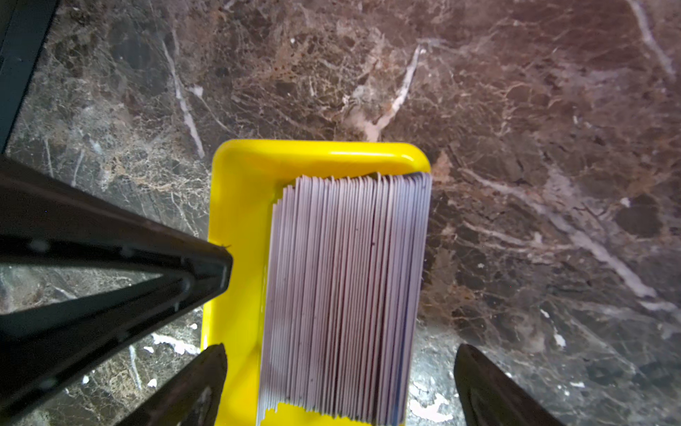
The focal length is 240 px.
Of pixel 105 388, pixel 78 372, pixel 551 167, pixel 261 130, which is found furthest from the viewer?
pixel 105 388

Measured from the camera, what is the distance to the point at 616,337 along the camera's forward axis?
0.351 feet

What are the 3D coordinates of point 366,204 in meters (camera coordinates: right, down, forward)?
(0.010, -0.003, 0.088)

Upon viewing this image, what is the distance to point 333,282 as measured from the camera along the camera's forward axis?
0.089m

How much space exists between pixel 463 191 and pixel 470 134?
0.089 feet

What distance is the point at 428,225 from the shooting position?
0.416 feet

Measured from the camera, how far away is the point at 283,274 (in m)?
0.094

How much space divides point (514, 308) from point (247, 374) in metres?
0.141

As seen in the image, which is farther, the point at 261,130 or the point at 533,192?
the point at 261,130

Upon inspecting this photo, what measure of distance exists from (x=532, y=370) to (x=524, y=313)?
26 mm

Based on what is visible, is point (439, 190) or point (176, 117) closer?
point (439, 190)

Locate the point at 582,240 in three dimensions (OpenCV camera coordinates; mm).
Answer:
(112, 12, 111)

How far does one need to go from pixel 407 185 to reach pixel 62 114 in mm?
280

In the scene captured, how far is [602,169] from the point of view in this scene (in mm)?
110

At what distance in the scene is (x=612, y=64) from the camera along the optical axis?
0.361 ft

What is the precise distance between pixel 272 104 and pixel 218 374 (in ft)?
0.440

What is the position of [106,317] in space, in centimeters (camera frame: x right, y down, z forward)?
(-6.8, 2.8, 6.8)

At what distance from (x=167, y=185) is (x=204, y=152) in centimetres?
3.7

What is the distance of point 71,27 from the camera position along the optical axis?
194mm

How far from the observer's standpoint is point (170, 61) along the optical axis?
170 mm

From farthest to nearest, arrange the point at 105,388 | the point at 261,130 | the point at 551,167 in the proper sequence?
the point at 105,388 → the point at 261,130 → the point at 551,167

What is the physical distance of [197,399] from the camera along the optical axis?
7.3cm
